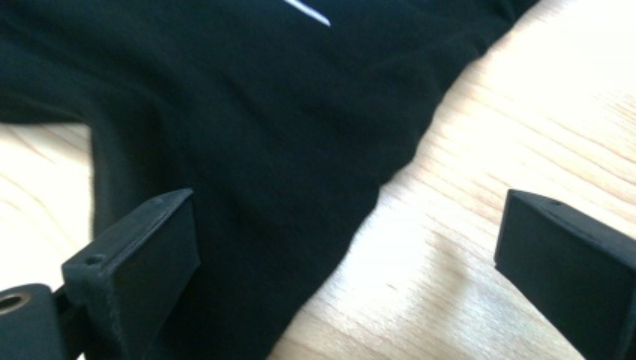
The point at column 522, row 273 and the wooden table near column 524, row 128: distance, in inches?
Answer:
roughly 2.9 in
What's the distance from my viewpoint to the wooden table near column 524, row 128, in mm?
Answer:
The camera is 131 mm from the wooden table near column 524, row 128.
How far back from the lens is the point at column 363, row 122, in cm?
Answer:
10.5 cm or so.
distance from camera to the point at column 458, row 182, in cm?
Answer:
It's roughly 12.1 cm from the lens.
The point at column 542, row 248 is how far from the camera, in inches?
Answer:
Maybe 2.9 in.
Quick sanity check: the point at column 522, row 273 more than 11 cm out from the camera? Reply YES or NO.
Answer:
NO.
